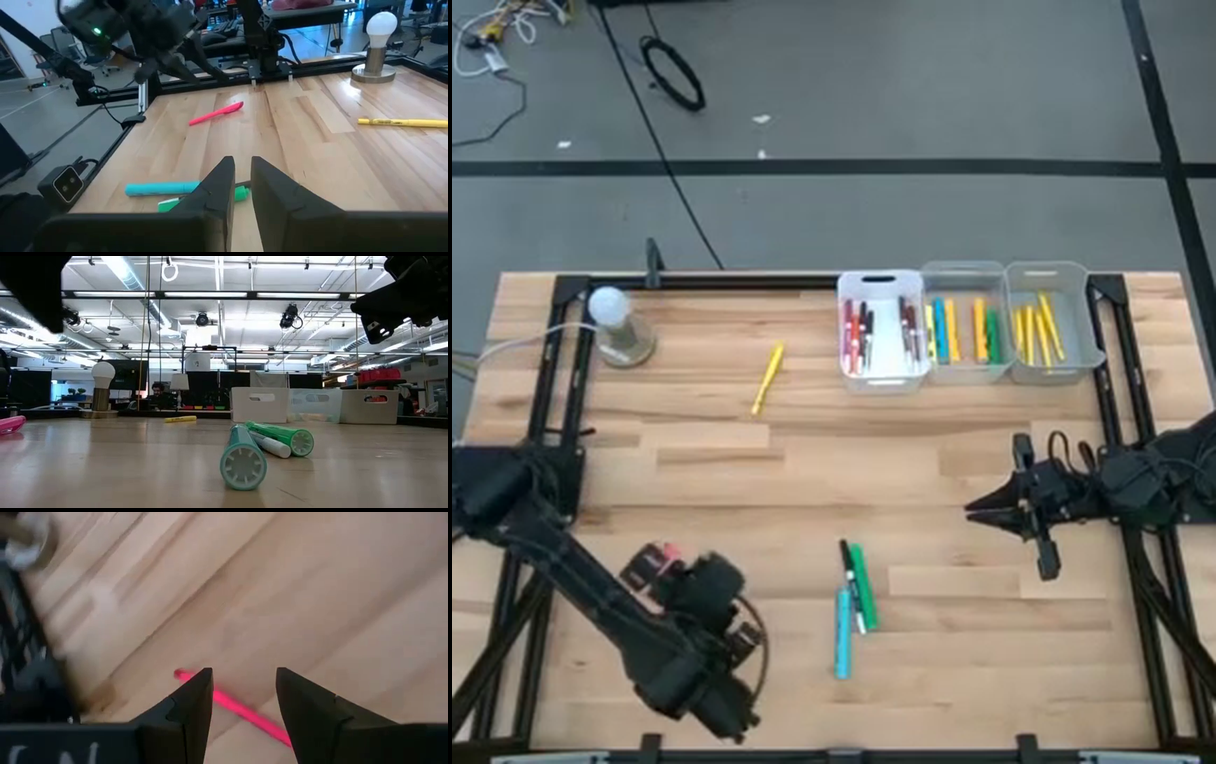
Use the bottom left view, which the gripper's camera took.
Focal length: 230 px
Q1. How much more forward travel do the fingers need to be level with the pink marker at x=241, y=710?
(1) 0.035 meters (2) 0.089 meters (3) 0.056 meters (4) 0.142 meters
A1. (2)

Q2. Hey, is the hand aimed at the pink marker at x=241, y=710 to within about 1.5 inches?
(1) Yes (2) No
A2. (2)

